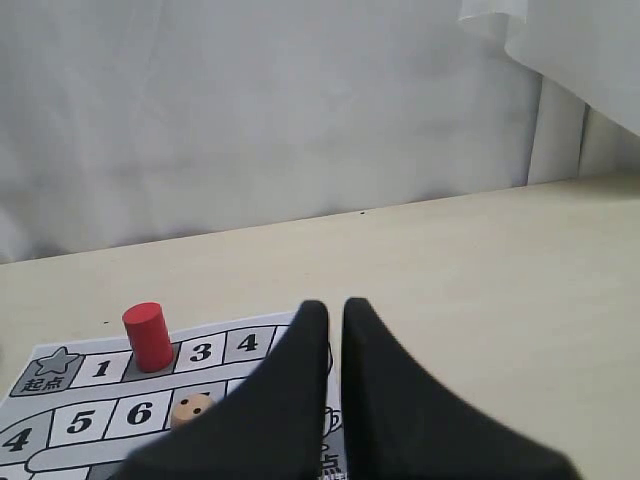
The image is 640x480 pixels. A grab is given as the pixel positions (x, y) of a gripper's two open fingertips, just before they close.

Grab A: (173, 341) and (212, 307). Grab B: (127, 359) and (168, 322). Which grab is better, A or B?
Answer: B

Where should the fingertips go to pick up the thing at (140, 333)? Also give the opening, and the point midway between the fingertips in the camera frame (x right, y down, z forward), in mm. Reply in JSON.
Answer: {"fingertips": [[118, 351], [179, 330]], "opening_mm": 55, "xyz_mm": [-157, 111, 461]}

